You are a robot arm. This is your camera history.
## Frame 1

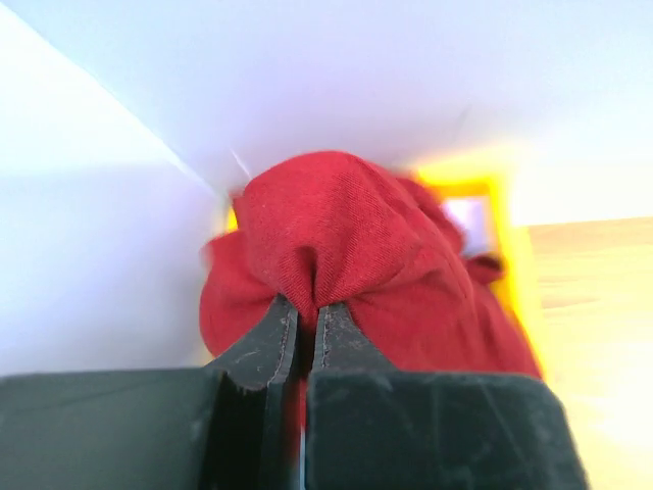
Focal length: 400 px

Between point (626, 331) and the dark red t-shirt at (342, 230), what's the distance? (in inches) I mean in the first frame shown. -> 13.5
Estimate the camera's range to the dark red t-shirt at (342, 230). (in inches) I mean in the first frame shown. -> 4.9
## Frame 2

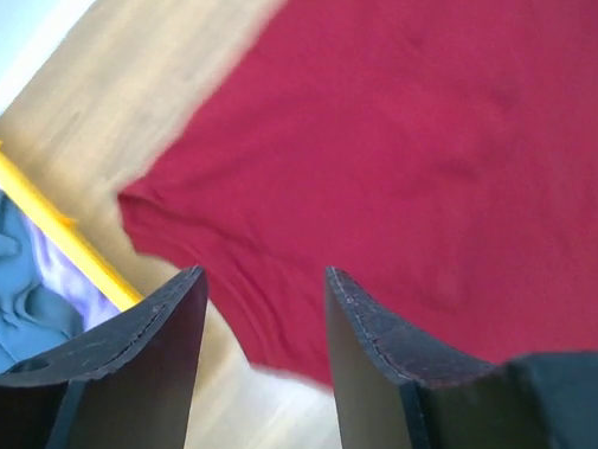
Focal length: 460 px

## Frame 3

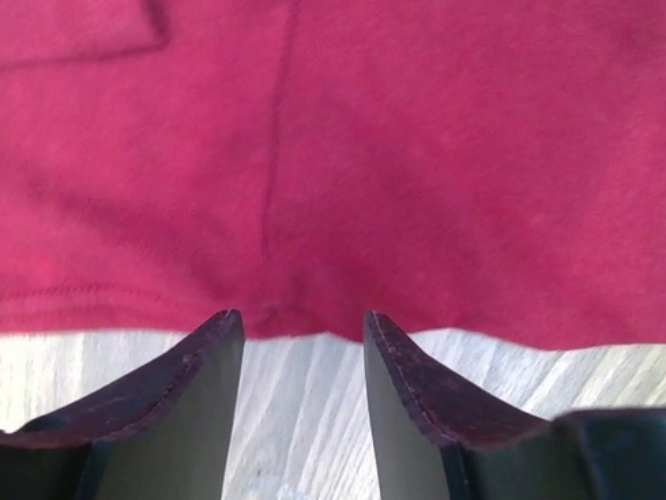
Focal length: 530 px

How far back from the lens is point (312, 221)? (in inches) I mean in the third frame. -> 6.5
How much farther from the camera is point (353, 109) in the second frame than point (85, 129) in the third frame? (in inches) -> 8.8
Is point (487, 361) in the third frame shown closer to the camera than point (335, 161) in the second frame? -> yes
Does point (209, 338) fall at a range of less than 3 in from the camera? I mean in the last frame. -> no
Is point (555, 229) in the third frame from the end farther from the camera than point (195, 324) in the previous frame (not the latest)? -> yes
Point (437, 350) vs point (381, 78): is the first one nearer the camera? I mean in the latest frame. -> no
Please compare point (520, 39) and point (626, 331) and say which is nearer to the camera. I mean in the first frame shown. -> point (520, 39)
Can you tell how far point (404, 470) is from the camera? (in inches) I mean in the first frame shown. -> 1.2
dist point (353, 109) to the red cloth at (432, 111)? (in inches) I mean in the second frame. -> 2.5
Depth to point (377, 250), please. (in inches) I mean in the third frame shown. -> 6.6
